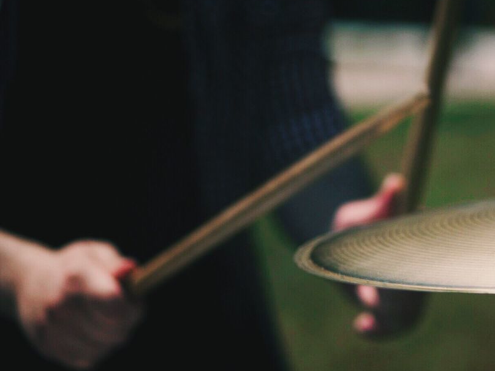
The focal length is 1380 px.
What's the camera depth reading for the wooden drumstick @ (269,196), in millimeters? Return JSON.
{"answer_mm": 1121}

